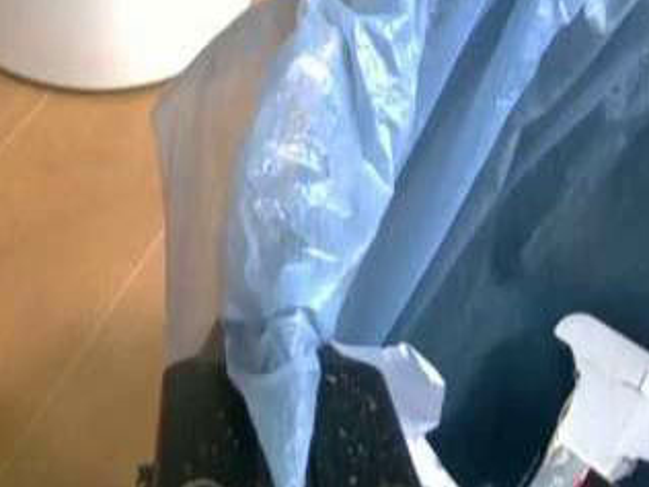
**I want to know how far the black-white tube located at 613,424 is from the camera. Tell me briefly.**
The range from the camera to the black-white tube located at 613,424 is 24.0 cm.

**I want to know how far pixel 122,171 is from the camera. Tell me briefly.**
The range from the camera to pixel 122,171 is 52.8 cm.

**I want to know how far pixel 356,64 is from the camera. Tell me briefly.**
The range from the camera to pixel 356,64 is 11.5 cm.

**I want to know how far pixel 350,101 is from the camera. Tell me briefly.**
The range from the camera to pixel 350,101 is 11.5 cm.

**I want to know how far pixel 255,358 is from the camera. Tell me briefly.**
The range from the camera to pixel 255,358 is 10.2 cm.

